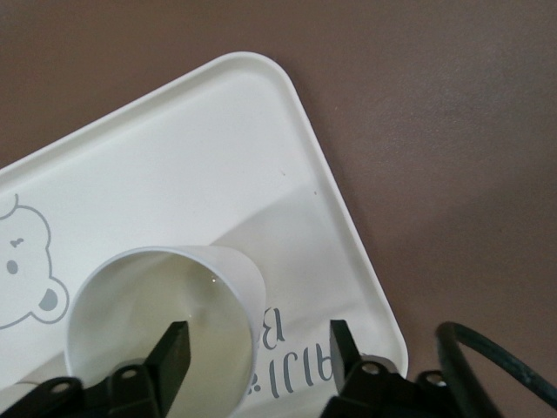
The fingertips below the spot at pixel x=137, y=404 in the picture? No.
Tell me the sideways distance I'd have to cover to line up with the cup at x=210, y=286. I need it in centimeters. Left by 3.2 cm.
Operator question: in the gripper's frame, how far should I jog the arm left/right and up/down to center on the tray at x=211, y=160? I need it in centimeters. Left by 3.1 cm, up by 8.5 cm.
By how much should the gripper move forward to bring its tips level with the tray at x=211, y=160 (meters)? Around 0.056 m.
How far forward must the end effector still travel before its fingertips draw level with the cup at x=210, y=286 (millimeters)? Around 44 mm.
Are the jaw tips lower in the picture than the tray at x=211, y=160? Yes.
